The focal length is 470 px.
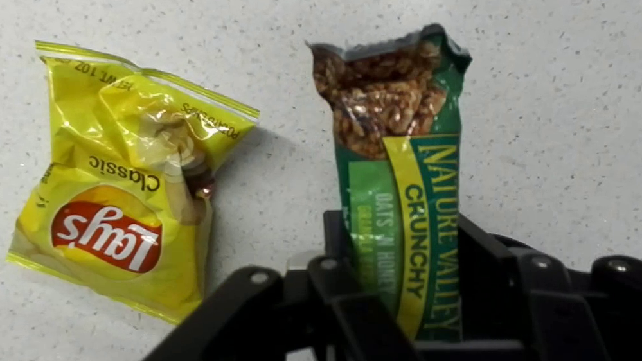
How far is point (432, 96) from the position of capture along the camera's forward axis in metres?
0.146

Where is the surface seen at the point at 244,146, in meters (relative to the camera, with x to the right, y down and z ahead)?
(-0.049, -0.021, 0.299)

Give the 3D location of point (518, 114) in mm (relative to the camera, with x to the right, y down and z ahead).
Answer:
(123, -41, 299)

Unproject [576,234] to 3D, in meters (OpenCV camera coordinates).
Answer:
(0.167, 0.036, 0.312)

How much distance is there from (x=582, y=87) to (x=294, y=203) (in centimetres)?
19.3

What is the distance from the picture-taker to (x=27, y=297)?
0.311 m

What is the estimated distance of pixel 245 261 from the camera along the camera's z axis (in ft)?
1.019

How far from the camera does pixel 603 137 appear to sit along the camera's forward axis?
0.992ft

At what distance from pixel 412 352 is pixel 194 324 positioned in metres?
0.047

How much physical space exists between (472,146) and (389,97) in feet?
0.568

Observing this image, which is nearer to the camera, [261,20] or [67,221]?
[67,221]

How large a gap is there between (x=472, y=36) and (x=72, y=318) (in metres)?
0.318

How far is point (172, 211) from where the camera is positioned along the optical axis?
26.1 cm

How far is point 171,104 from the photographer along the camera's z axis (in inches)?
10.07

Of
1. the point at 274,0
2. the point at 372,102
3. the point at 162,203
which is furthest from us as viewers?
the point at 274,0

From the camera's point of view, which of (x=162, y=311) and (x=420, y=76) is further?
(x=162, y=311)

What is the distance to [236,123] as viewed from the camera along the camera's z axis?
0.841 ft

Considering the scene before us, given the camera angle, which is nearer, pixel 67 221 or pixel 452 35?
pixel 67 221

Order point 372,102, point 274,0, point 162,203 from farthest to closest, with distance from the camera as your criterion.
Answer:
point 274,0, point 162,203, point 372,102

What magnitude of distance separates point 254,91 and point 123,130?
0.265 ft

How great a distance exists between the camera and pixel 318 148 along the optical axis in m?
0.300

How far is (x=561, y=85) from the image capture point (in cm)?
29.7

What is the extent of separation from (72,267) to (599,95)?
338 mm
